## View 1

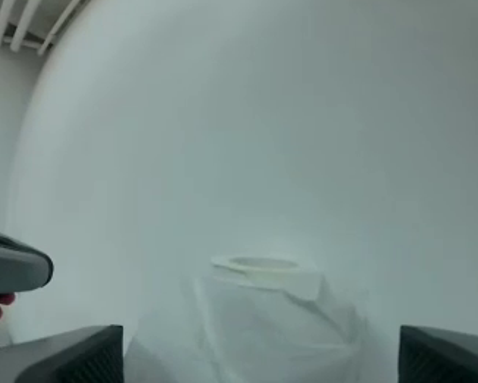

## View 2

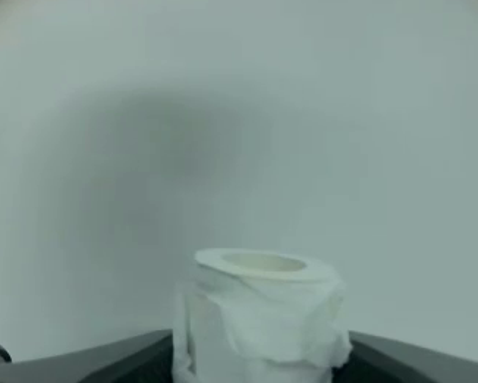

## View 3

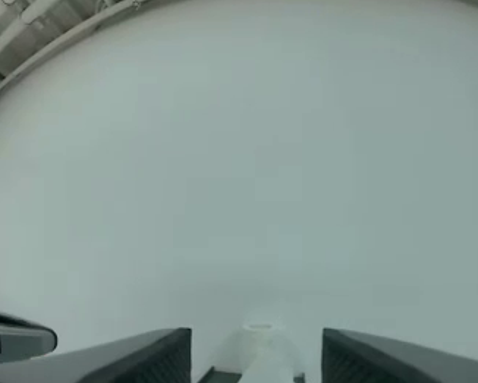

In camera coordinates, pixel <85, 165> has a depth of 23.9 inches.
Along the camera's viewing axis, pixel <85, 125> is 26.9 inches out.
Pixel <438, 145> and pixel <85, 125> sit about 40.0 inches from each other.
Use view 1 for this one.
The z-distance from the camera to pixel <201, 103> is 9.2 inches.
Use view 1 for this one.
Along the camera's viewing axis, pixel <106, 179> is 11.9 inches out.
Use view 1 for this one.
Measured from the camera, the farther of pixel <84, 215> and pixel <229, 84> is pixel <84, 215>.
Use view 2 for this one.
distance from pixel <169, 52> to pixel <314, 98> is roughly 8.2 inches
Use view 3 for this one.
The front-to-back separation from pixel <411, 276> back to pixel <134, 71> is 16.3 inches.
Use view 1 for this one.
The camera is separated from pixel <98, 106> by 14.9 inches.
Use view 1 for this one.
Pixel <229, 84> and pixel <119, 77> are 10.7 inches apart.
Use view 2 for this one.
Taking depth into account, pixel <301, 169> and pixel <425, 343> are 9.7 inches apart.
